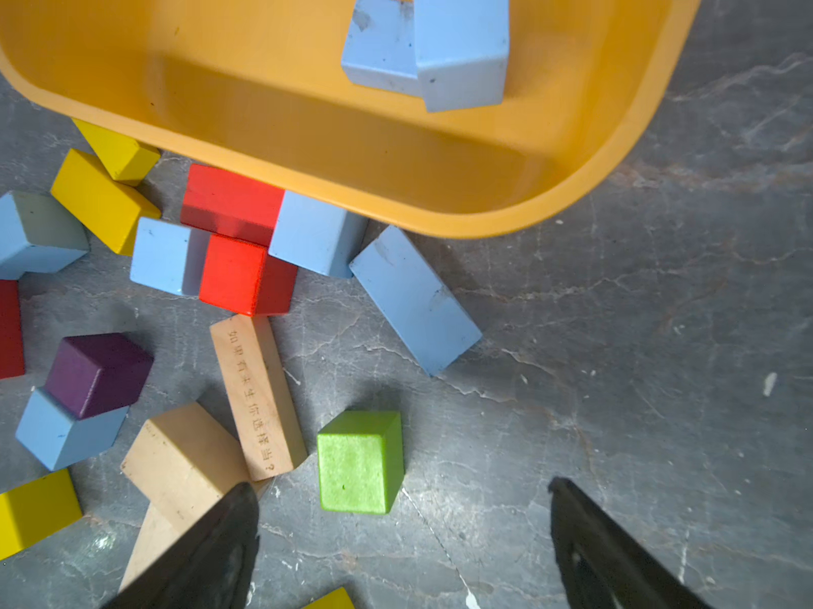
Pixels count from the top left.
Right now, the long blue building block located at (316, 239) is 96 millimeters from the gripper tips.
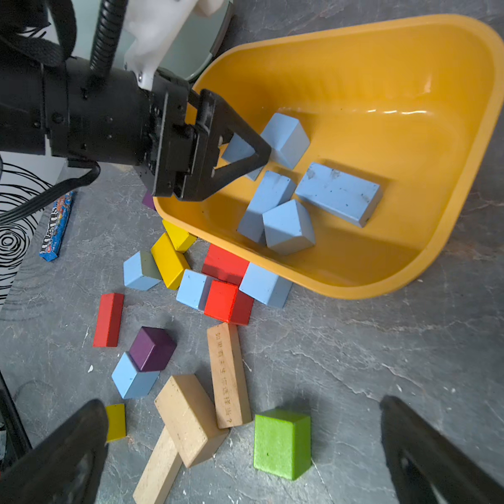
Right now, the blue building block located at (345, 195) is 166 millimeters from the gripper tips.
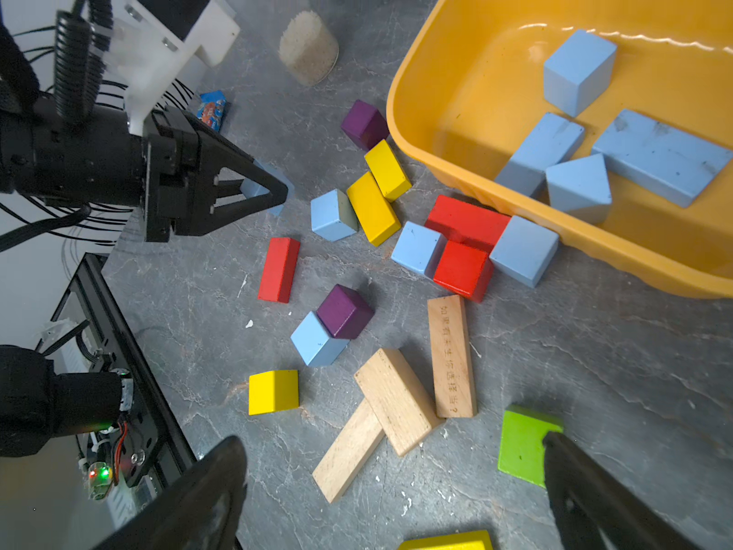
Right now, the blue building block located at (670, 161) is 206 millimeters from the gripper tips.
